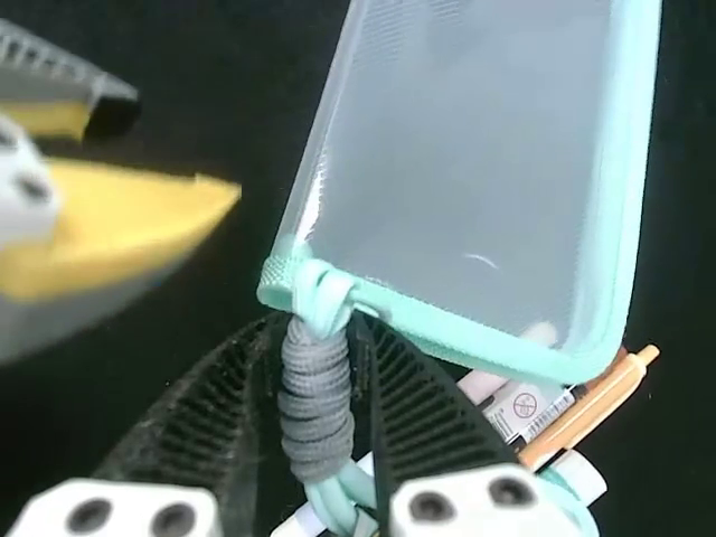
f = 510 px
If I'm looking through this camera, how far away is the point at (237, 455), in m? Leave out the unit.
0.085
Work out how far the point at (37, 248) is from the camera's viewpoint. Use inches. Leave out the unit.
2.9
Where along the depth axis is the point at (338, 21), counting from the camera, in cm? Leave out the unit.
21.8
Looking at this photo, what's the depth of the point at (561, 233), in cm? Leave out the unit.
22.2
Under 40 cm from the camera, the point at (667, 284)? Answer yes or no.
yes
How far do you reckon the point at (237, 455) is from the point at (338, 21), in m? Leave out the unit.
0.190
